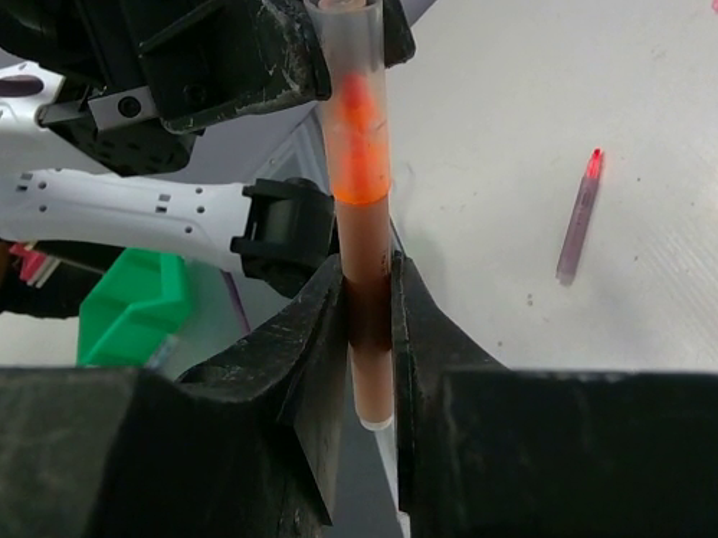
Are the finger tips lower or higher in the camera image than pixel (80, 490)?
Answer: In the camera image, the finger tips appear higher than pixel (80, 490).
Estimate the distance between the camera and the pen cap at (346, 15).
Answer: Looks like 90 millimetres.
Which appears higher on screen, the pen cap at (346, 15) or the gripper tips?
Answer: In the camera image, the pen cap at (346, 15) appears higher than the gripper tips.
